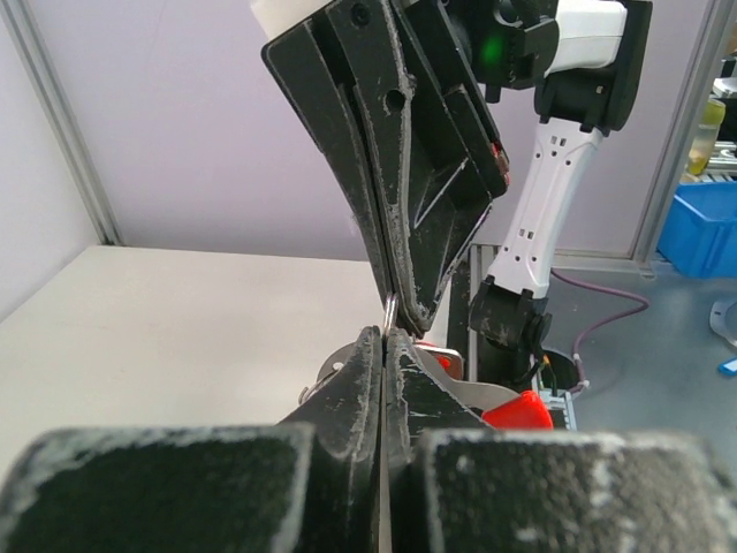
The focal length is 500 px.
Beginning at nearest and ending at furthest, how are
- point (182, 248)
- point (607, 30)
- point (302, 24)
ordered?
1. point (302, 24)
2. point (607, 30)
3. point (182, 248)

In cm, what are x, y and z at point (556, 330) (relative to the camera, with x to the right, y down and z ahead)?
(27.9, 7.9, 71.9)

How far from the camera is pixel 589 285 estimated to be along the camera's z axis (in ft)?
2.603

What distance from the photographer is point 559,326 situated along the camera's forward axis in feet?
2.379

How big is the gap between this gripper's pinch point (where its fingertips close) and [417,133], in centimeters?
9.0

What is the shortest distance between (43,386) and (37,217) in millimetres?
330

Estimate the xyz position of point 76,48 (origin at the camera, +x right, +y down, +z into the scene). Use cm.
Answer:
(-47.2, -36.9, 81.9)

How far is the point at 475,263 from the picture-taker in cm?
86.8

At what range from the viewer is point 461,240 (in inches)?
7.95

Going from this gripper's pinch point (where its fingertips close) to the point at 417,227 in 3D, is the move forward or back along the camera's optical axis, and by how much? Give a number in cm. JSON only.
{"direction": "forward", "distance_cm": 2.8}

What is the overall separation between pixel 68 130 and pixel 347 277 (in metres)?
0.557

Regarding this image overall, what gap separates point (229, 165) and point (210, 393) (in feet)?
1.393

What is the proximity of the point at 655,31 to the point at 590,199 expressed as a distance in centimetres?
26.1

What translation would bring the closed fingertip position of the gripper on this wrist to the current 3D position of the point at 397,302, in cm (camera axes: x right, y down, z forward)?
(0.5, -1.0, 1.5)

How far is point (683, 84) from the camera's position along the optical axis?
2.269 feet

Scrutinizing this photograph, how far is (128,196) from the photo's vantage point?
972 millimetres

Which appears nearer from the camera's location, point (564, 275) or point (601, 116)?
point (601, 116)

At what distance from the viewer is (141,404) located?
650 millimetres

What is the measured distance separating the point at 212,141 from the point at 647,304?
772 mm

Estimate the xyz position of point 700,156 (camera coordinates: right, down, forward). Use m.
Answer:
(0.711, -0.257, 1.019)

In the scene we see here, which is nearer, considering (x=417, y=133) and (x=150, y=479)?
(x=150, y=479)

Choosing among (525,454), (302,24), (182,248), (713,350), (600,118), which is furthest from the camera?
(182,248)

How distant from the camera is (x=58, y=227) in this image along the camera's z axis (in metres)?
0.909

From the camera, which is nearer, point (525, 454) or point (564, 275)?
point (525, 454)

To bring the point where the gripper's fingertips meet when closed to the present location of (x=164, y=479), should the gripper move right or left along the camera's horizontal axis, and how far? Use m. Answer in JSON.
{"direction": "left", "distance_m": 0.019}

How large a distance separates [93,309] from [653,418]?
83.4 centimetres

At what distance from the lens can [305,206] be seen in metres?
0.917
